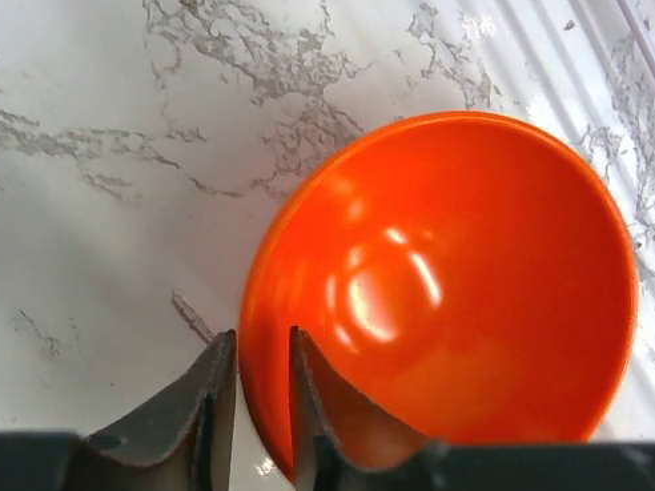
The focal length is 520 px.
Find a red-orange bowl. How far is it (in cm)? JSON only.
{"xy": [453, 258], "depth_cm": 17.3}
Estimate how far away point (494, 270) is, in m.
0.166
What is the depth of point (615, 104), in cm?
19.5
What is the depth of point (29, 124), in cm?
15.6
